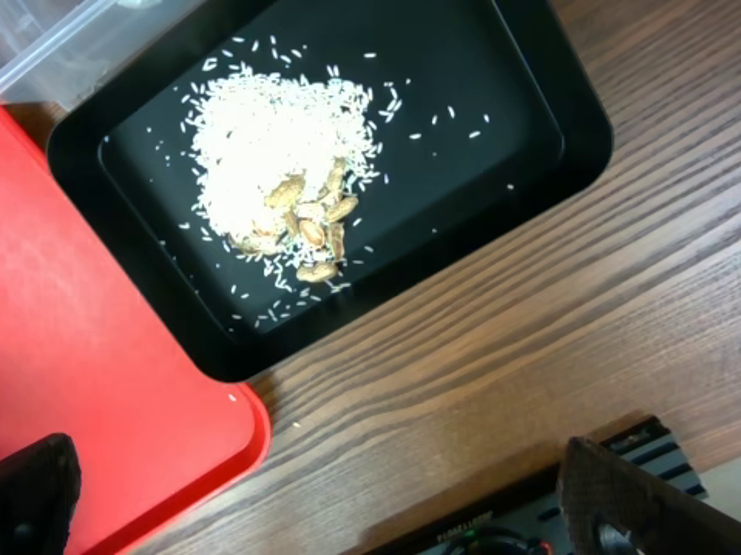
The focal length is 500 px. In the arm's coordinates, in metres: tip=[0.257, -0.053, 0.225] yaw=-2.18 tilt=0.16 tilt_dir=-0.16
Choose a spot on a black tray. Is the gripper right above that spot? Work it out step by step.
Black tray: at (479, 53)
Going straight down, the gripper lands at: (346, 229)
Gap right in the picture ~ 0.073 m
Gap up in the picture ~ 0.103 m
Picture right, in the arm's axes = (cos(yaw), sin(yaw)) = (cos(-2.18), sin(-2.18)) = (-0.572, -0.820)
Picture up, in the arm's axes = (-sin(yaw), cos(yaw)) = (0.820, -0.572)
Move = gap right * picture right + gap up * picture up = 0.073 * (-0.572, -0.820) + 0.103 * (0.820, -0.572) = (0.043, -0.119) m
Goal = tip + move = (0.257, -0.053) + (0.043, -0.119) = (0.300, -0.172) m
Length of the move = sqrt(0.043**2 + (-0.119)**2) = 0.127 m
Lined up (within 0.02 m)? 0.127 >= 0.02, so no
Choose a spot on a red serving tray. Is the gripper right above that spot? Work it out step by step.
Red serving tray: at (2, 344)
Going straight down, the gripper lands at: (346, 229)
Gap right in the picture ~ -0.253 m
Gap up in the picture ~ -0.094 m
Picture right, in the arm's axes = (cos(yaw), sin(yaw)) = (cos(-2.18), sin(-2.18)) = (-0.572, -0.820)
Picture up, in the arm's axes = (-sin(yaw), cos(yaw)) = (0.820, -0.572)
Move = gap right * picture right + gap up * picture up = -0.253 * (-0.572, -0.820) + (-0.094) * (0.820, -0.572) = (0.068, 0.261) m
Goal = tip + move = (0.257, -0.053) + (0.068, 0.261) = (0.325, 0.208) m
Length of the move = sqrt(0.068**2 + 0.261**2) = 0.270 m
Lined up (within 0.02 m)? 0.270 >= 0.02, so no
